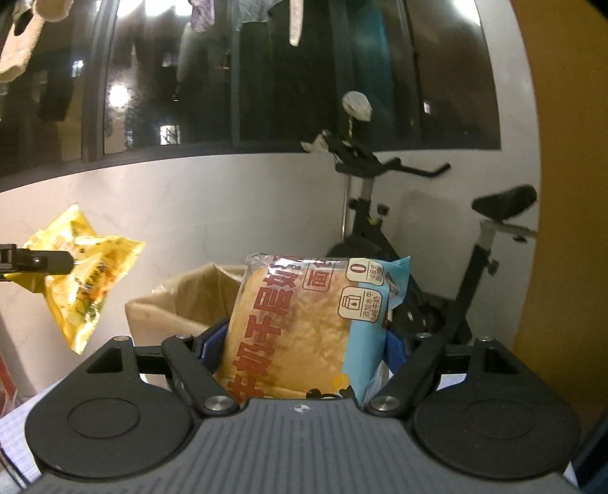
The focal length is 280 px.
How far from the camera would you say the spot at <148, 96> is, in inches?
45.7 in from the camera.
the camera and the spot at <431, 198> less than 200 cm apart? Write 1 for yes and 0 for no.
1
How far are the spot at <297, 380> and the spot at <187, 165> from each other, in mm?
1298 mm
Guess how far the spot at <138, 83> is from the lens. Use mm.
It's roughly 1112 mm from the lens.
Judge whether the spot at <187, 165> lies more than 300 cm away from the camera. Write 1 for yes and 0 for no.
0
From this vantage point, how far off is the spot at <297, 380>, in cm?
It's 9.6 cm away.
